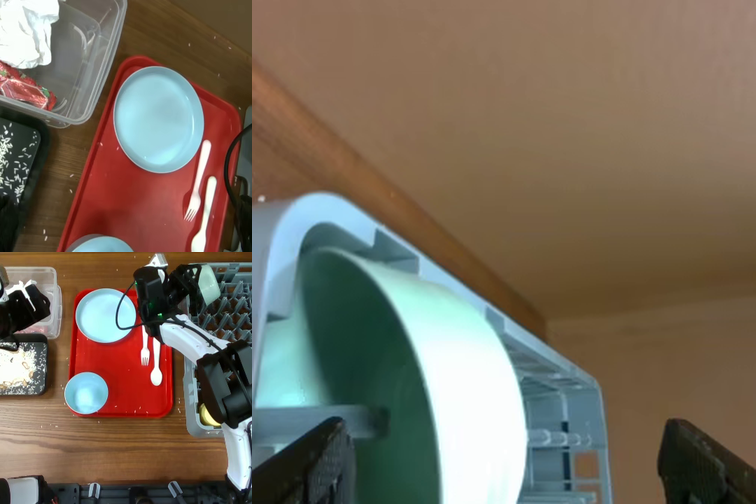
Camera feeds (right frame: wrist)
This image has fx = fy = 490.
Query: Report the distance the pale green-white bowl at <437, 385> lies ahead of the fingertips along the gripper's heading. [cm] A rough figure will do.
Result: ~2 cm
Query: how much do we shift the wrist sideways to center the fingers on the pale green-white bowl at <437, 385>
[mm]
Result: left by 16 mm
